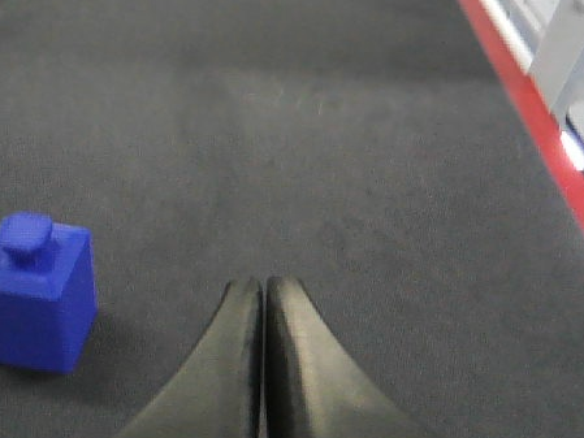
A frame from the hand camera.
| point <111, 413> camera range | 336 mm |
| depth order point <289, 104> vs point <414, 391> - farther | Point <289, 104> |
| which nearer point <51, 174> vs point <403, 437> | Point <403, 437> |
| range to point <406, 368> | 384 mm |
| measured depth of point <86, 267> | 336 mm |
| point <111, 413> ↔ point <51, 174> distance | 193 mm |
